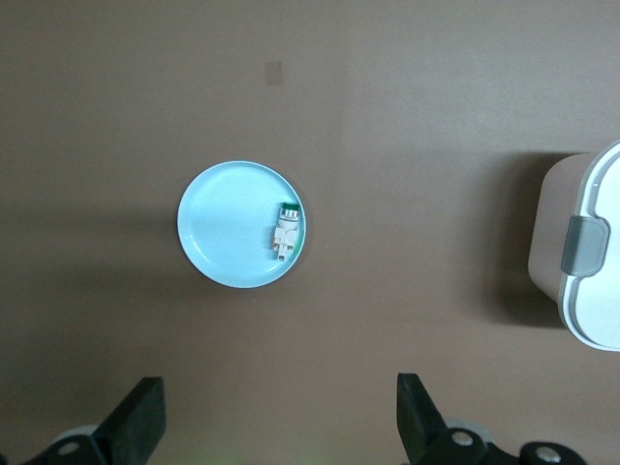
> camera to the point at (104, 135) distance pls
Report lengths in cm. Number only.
56
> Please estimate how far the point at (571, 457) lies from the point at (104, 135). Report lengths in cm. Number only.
62
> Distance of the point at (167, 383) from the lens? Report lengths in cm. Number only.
64
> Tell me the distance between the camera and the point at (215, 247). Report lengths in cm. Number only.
59
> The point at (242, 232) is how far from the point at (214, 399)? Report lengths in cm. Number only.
29
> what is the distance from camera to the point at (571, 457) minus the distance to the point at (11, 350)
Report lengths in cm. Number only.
-54
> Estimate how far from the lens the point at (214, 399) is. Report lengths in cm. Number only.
64
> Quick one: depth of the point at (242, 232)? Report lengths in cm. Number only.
58
